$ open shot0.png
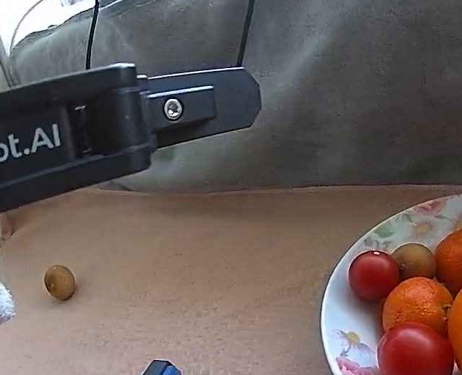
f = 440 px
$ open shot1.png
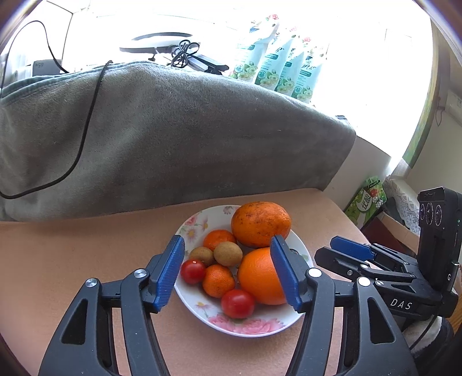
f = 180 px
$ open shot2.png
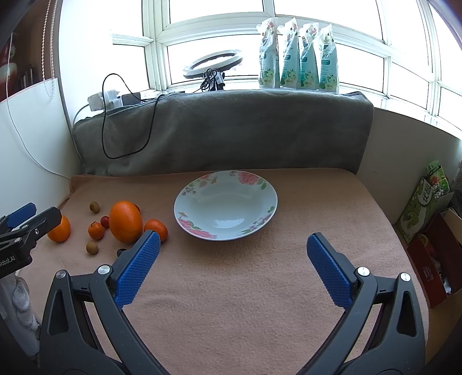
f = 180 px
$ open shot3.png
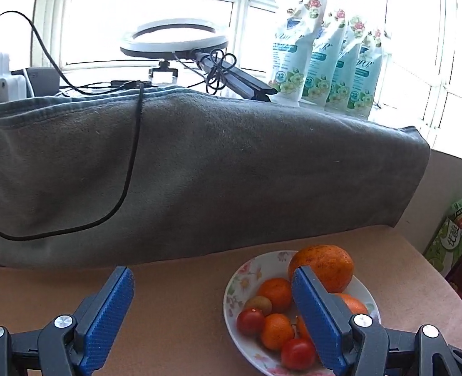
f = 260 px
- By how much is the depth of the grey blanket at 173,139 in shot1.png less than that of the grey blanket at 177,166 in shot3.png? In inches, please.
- 2 in
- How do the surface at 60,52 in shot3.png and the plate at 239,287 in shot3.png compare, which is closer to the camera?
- the plate at 239,287 in shot3.png
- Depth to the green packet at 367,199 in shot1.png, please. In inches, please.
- around 23 in
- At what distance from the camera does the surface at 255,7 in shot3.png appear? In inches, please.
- around 34 in
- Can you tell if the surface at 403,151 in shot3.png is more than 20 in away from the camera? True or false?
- false
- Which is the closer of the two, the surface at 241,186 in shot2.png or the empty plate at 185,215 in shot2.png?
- the empty plate at 185,215 in shot2.png
